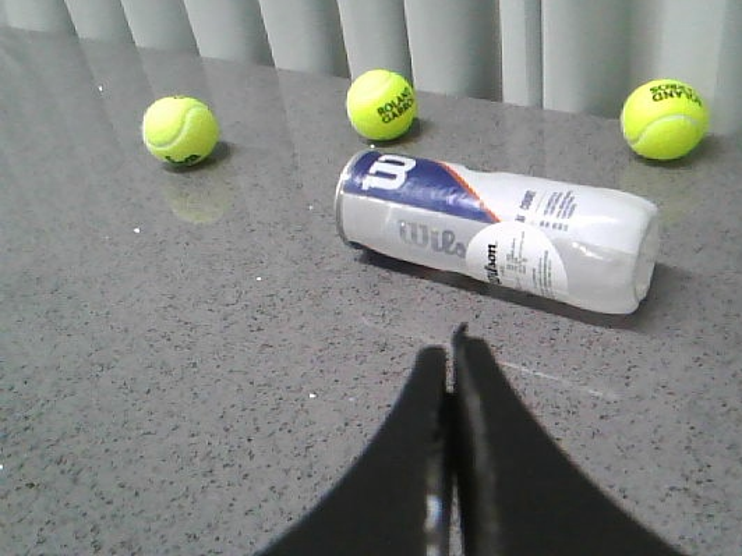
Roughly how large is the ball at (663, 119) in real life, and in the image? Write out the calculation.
Physical span ≈ 6.7 cm
Edges: (621, 119), (707, 119)
Apparent span = 707 - 621 = 86 px
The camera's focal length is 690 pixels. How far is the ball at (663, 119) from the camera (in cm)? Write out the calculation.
Depth = focal length × physical span / apparent span = 690 × 6.7 / 86 = 53.8 cm
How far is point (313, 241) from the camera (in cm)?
53.1
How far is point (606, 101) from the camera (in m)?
0.671
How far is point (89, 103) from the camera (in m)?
0.846
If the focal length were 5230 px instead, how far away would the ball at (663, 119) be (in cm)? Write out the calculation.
Depth = focal length × physical span / apparent span = 5230 × 6.7 / 86 = 407.5 cm
